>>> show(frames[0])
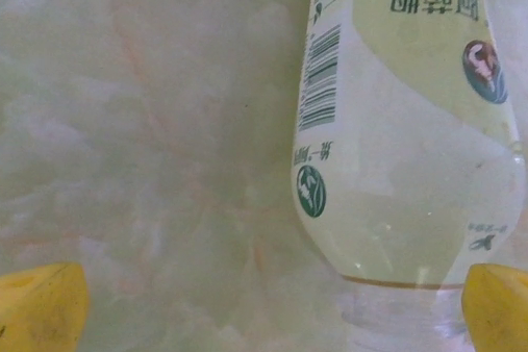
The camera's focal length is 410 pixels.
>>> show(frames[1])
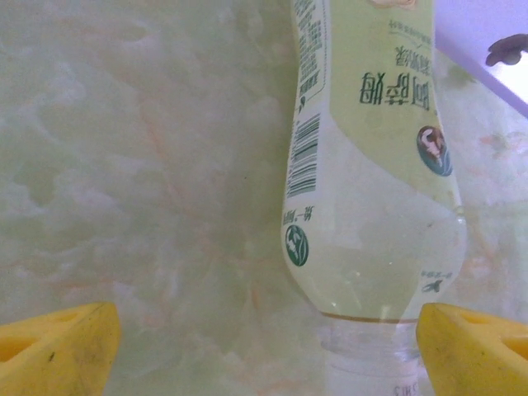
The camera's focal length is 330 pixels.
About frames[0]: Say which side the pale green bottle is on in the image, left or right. right
